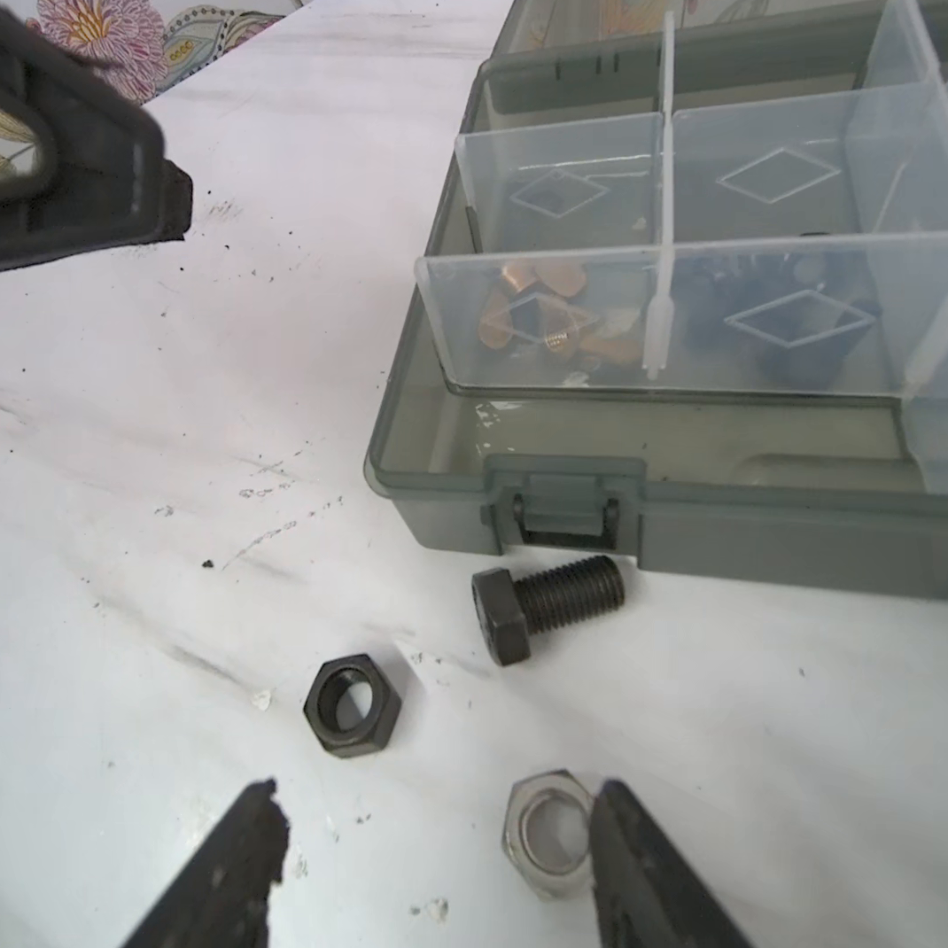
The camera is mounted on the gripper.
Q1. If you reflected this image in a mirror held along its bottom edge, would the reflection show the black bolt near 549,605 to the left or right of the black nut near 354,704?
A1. right

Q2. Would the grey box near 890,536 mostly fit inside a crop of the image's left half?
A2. no

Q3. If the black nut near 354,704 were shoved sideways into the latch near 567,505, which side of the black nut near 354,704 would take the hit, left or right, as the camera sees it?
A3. right

